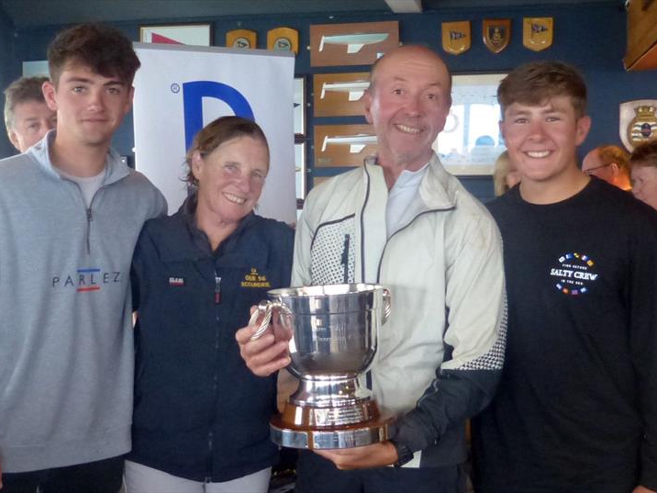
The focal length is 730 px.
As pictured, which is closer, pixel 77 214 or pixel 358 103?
pixel 77 214

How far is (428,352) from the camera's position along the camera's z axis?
1.70m

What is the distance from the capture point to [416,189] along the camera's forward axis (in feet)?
5.95

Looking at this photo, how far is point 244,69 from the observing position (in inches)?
123

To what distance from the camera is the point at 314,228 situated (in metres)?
1.87

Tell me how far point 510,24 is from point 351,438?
14.5 ft

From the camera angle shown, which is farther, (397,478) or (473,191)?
(473,191)

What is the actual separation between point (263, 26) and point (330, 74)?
70 centimetres

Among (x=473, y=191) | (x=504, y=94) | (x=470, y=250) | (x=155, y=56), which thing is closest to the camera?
(x=470, y=250)

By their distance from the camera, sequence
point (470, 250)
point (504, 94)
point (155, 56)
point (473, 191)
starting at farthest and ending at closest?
1. point (473, 191)
2. point (155, 56)
3. point (504, 94)
4. point (470, 250)

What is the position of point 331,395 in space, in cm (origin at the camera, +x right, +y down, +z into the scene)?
(1, 33, 160)

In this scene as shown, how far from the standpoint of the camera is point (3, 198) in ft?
5.91

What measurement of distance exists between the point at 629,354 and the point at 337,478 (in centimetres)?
79

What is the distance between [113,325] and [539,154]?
47.2 inches

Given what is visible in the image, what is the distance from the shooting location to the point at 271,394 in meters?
1.95

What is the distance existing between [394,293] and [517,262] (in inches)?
15.7

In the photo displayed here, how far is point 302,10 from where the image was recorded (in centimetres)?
561

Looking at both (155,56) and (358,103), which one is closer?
(155,56)

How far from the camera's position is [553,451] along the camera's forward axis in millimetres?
1843

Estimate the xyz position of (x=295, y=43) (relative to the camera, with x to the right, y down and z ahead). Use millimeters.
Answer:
(-250, -1558, 5620)

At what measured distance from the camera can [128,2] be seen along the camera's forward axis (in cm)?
581

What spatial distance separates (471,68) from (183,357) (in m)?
4.04

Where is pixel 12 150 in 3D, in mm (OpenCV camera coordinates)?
(-2644, -806, 6104)
